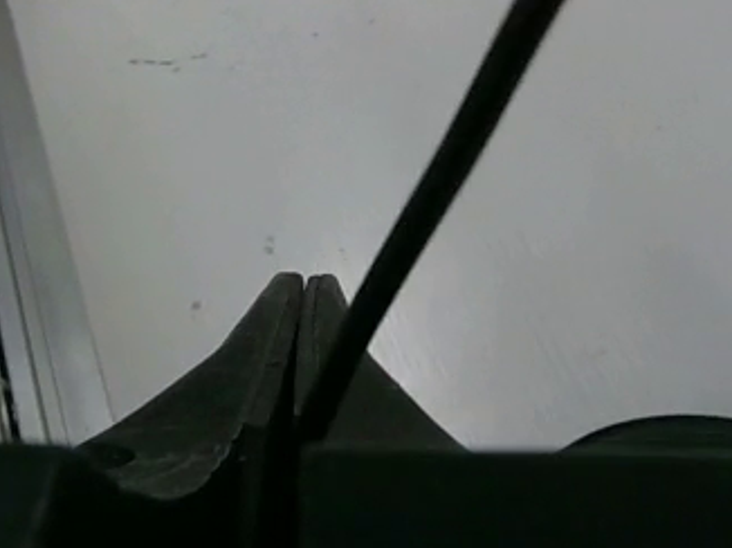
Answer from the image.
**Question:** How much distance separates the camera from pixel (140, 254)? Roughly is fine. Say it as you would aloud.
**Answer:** three hundred eighty-five millimetres

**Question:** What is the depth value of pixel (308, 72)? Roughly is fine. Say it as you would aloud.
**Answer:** four hundred twenty-two millimetres

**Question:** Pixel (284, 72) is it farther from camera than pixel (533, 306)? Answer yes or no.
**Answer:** yes

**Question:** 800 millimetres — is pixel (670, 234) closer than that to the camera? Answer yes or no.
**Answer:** yes

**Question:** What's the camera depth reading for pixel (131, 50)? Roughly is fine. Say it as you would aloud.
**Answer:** four hundred forty-one millimetres

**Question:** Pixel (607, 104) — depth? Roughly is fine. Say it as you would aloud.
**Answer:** three hundred ninety-six millimetres

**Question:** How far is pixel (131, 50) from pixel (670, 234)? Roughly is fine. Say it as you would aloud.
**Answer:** two hundred seventy-five millimetres

